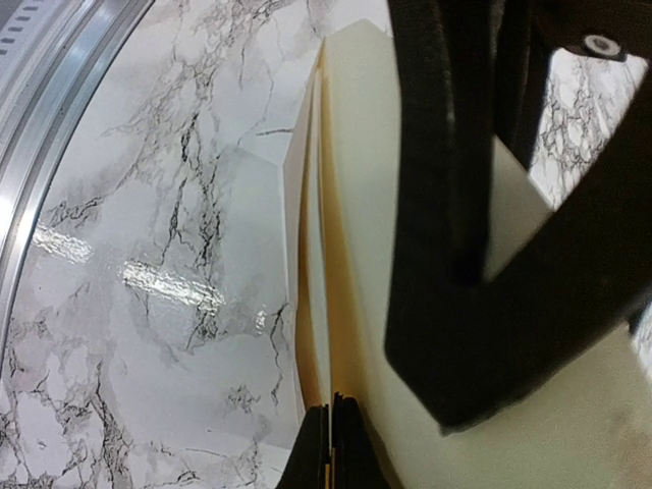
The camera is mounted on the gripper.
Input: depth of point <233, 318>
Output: About 17.7 centimetres.
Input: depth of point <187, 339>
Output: About 17.0 centimetres.
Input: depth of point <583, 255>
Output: About 2.1 centimetres.
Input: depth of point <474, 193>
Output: About 3.6 centimetres.
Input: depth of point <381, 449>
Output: About 6.9 centimetres.
